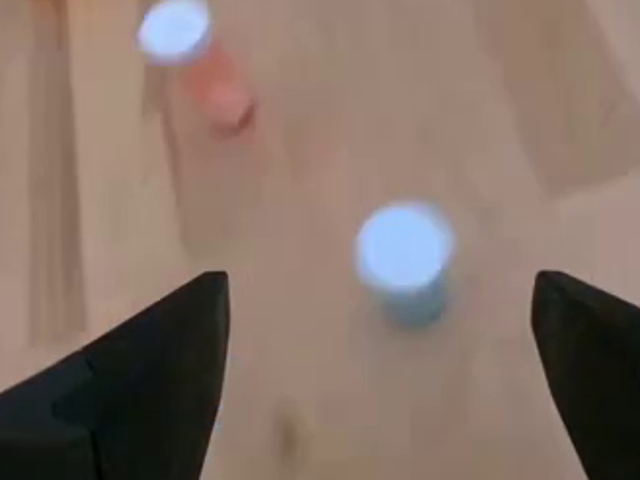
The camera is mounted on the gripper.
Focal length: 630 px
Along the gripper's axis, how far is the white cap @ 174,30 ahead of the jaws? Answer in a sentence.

That'd be 5.3in.

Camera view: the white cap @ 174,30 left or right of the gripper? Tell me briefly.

Left, I think.

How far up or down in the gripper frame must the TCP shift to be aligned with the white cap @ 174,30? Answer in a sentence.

Jog 1.1in up.

